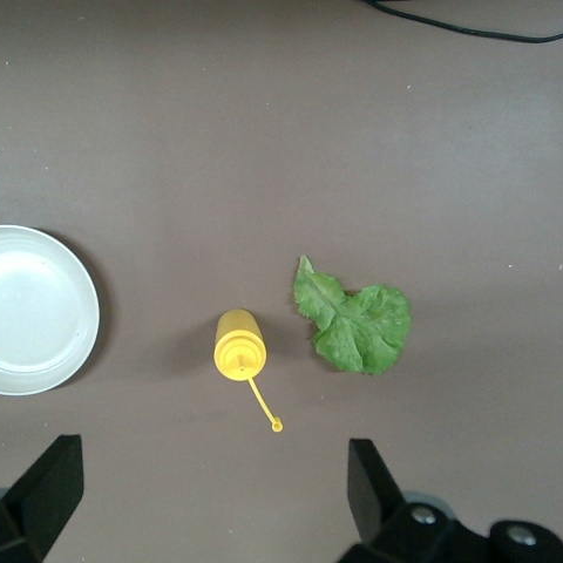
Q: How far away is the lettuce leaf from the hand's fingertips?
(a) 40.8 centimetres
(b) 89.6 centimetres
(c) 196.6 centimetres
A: a
